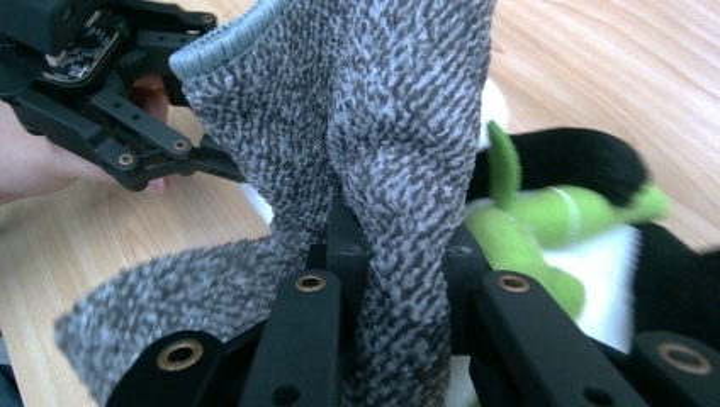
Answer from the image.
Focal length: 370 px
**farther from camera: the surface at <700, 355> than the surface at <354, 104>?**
No.

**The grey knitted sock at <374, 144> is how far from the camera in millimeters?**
82 millimetres.

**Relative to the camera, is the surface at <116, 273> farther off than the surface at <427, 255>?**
Yes.

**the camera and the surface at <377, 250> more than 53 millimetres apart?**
Yes.

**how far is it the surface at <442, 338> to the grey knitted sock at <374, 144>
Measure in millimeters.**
43 millimetres.

